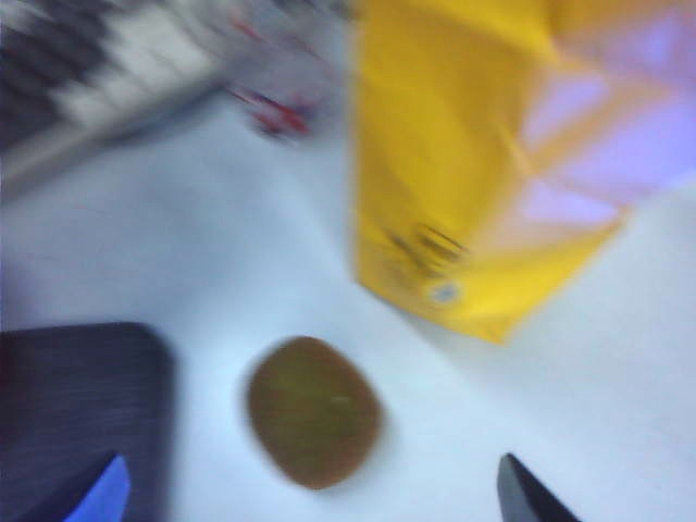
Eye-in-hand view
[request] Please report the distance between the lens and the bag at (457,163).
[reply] Around 13.8 centimetres
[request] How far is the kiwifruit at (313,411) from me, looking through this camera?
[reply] Around 21.9 centimetres
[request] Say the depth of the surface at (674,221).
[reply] Around 30.3 centimetres
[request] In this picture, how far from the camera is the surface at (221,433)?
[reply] Around 26.1 centimetres
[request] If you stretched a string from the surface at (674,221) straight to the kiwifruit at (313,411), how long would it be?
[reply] Around 24.7 centimetres
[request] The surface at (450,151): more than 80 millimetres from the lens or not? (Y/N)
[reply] Y
